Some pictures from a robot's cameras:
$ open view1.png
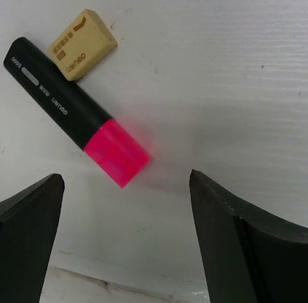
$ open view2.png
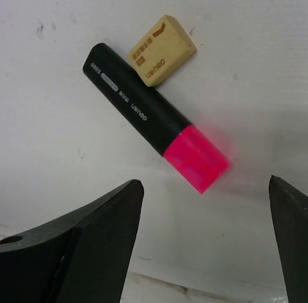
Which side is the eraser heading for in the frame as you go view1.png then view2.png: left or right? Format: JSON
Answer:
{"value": "right"}
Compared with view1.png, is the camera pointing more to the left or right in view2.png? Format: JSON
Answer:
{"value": "left"}
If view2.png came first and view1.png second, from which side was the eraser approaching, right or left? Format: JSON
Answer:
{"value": "right"}
